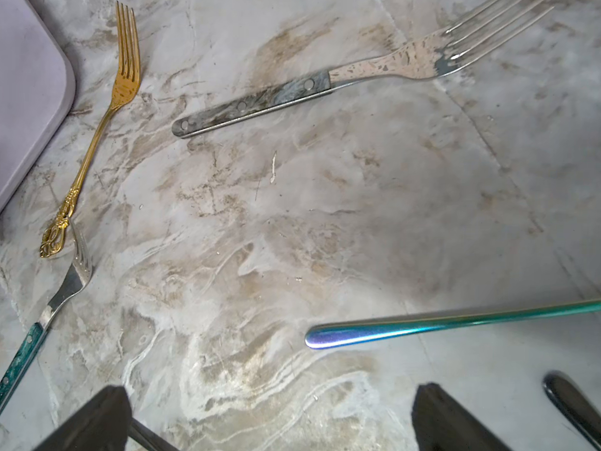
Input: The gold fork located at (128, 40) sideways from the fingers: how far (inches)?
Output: 4.7 inches to the left to line up with the gold fork located at (128, 40).
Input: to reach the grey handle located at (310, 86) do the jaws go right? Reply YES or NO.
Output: YES
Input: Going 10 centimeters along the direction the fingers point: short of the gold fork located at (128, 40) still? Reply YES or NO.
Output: YES
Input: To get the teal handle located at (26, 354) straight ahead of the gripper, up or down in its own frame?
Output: For pointing at the teal handle located at (26, 354), the required vertical shift in the end effector's frame is down.
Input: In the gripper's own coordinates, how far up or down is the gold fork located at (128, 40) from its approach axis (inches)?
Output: The gripper's vertical error to the gold fork located at (128, 40), expressed in its own frame, is 3.6 inches up.
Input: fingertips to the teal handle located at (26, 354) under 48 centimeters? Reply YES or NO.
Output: YES
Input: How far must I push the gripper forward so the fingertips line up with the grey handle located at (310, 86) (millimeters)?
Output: 148 millimeters more.
